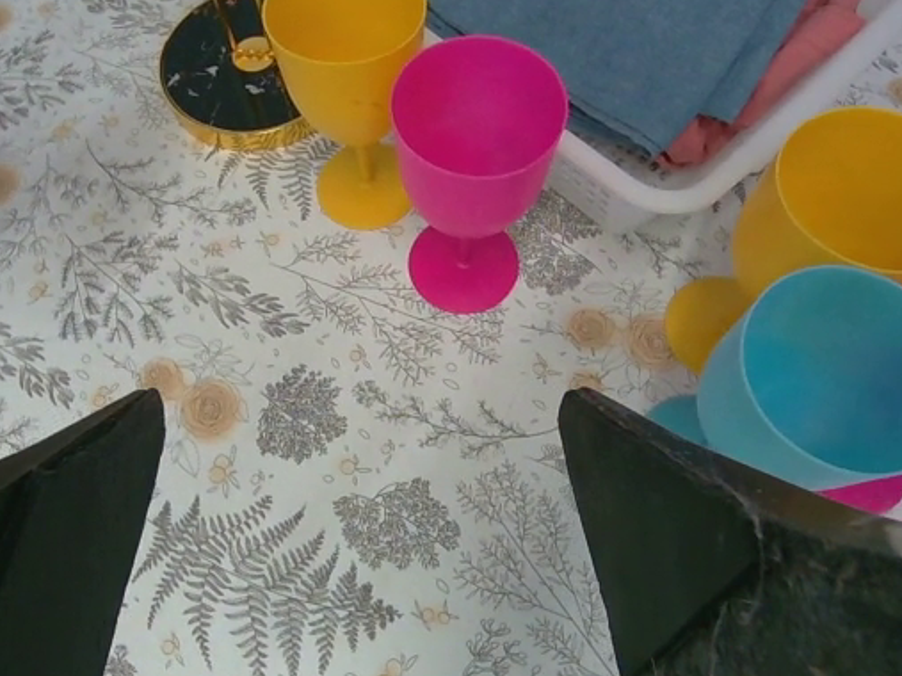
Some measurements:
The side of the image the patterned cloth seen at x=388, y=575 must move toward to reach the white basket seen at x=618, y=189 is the right.
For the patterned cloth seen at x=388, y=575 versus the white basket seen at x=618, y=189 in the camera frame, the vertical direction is down.
